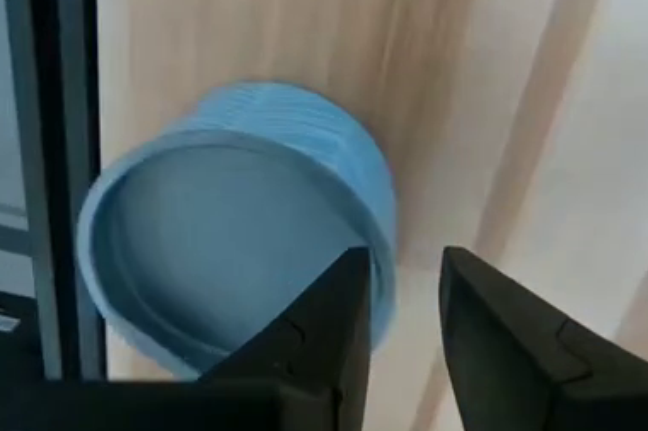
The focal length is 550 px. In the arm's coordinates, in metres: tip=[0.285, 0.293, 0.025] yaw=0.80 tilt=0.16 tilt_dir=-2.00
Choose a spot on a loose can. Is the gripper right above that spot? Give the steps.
Loose can: at (229, 237)
Where the gripper would land: (415, 203)
Offset right in the picture ≈ -0.040 m
Offset up in the picture ≈ 0.001 m
Picture right, in the arm's axes = (cos(yaw), sin(yaw)) = (cos(0.80), sin(0.80)) = (0.697, 0.717)
Picture up, in the arm's axes = (-sin(yaw), cos(yaw)) = (-0.717, 0.697)
Move = offset right × picture right + offset up × picture up = -0.040 × (0.697, 0.717) + 0.001 × (-0.717, 0.697) = (-0.029, -0.028) m
New position = tip + move = (0.285, 0.293) + (-0.029, -0.028) = (0.256, 0.265) m
Distance to move = √((-0.029)² + (-0.028)²) = 0.040 m
Lined up (within 0.02 m)? 0.040 ≥ 0.02, so no
